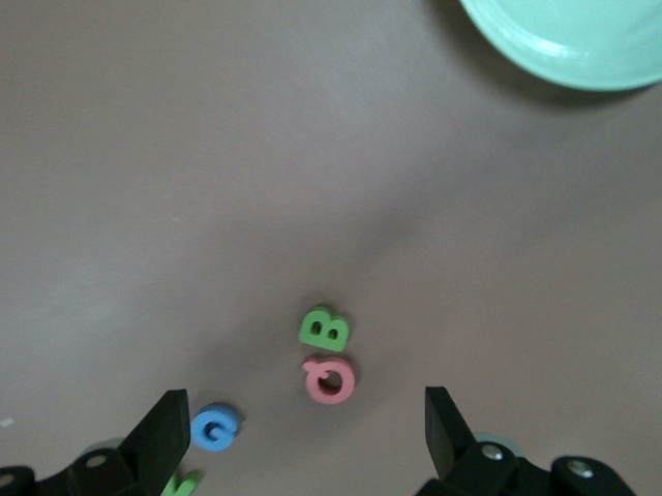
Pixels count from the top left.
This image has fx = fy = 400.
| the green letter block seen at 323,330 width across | 3 centimetres |
